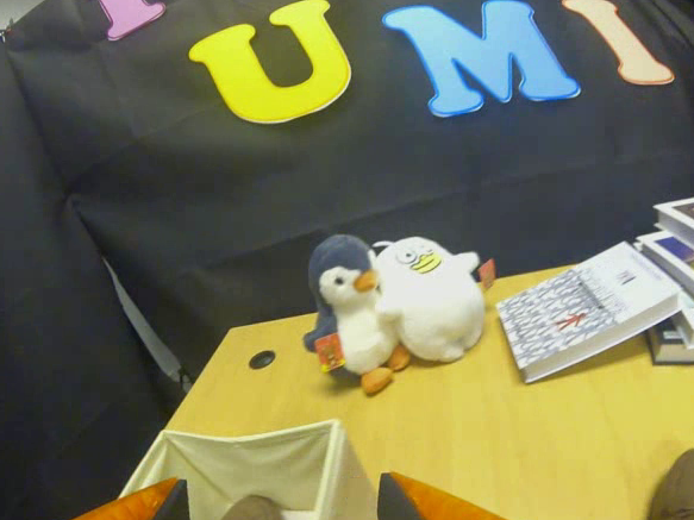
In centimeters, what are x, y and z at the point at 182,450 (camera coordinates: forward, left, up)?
(30.3, 15.3, -20.4)

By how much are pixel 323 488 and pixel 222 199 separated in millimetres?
764

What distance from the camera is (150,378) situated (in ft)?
3.13

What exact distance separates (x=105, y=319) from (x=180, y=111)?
637 millimetres

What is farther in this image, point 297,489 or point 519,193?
point 519,193

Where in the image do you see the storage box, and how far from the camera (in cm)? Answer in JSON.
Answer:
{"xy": [332, 482], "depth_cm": 22.4}

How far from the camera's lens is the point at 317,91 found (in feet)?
2.45

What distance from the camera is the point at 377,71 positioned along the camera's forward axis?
71.3 centimetres

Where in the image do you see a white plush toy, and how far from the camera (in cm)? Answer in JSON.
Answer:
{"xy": [432, 298], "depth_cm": 51.9}

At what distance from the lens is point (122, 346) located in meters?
0.90

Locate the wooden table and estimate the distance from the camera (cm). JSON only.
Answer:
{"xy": [556, 446], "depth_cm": 34.2}

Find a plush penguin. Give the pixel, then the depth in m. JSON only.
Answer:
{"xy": [350, 317], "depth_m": 0.528}

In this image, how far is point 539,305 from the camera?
1.747ft

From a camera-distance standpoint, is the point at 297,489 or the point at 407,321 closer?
the point at 297,489

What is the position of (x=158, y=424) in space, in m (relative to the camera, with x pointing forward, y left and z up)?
(0.926, 0.533, -0.527)

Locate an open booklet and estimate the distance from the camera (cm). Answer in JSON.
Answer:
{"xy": [587, 309], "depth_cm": 45.5}

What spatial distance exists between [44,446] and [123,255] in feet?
1.99

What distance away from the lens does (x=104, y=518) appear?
0.257 feet

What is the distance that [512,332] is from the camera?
0.51m

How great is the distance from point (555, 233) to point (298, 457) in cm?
74.8

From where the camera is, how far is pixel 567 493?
0.28m

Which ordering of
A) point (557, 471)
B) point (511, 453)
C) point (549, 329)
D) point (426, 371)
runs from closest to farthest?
point (557, 471), point (511, 453), point (549, 329), point (426, 371)
